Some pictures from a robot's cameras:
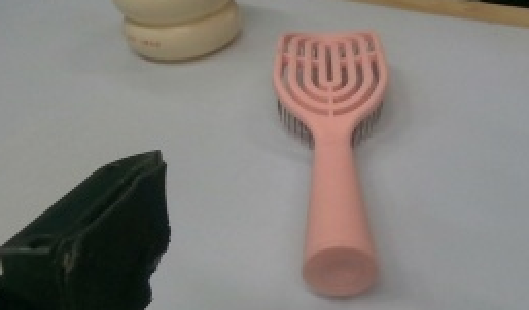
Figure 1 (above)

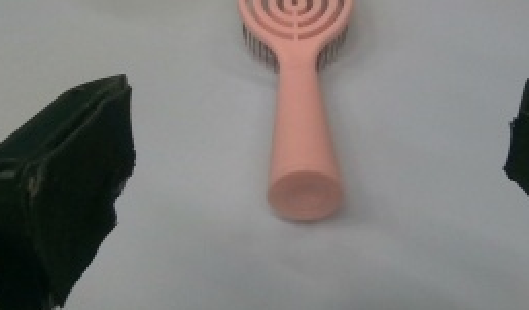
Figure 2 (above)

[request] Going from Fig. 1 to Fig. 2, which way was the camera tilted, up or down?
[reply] down
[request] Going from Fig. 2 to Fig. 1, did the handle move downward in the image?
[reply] yes
